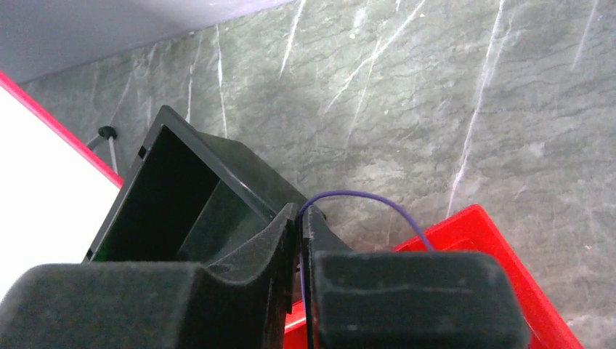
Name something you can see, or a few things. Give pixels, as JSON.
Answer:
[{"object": "thin purple cable", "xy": [356, 193]}]

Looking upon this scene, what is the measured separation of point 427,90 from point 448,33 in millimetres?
39

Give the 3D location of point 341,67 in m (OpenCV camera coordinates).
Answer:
(0.020, -0.079, 0.234)

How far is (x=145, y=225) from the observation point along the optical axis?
241 millimetres

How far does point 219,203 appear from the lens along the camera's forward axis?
0.896 feet

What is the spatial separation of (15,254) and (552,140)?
1.522ft

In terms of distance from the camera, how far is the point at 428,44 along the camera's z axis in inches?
8.15

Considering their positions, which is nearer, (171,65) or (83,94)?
(171,65)

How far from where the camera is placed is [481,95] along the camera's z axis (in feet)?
0.627

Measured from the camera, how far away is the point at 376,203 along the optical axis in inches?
8.46

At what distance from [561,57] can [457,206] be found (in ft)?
0.330

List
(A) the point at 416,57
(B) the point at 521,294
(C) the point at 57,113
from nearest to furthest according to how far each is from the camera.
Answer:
(B) the point at 521,294 < (A) the point at 416,57 < (C) the point at 57,113

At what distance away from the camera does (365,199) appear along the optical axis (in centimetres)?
21.9

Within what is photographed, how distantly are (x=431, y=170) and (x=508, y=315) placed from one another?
0.589ft

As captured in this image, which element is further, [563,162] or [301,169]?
[301,169]

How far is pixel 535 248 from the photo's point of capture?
0.570ft

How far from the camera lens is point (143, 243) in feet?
0.825

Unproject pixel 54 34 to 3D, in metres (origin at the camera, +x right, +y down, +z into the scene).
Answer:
(-0.277, -0.148, 0.333)
